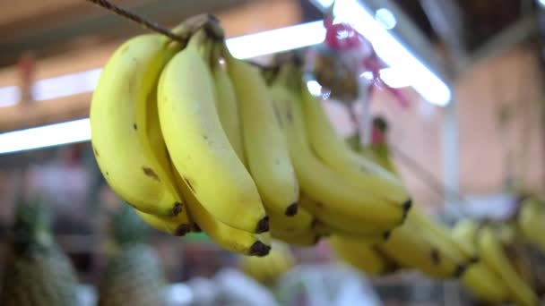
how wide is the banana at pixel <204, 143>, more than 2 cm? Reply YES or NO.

YES

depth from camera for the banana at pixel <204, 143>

roughly 27.0 in

